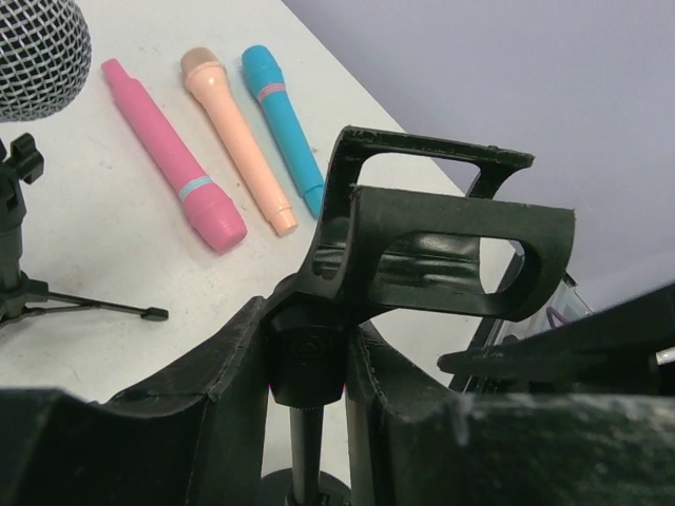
1. the depth at the surface at column 273, row 90 in inches?
Approx. 21.8 inches.
2. How far into the scene is the surface at column 418, row 162, counting from the camera in inches?
Approx. 27.6 inches.
3. Any idea how far the surface at column 128, row 278 is from the surface at column 492, row 252 in inches?
Approx. 20.4 inches.
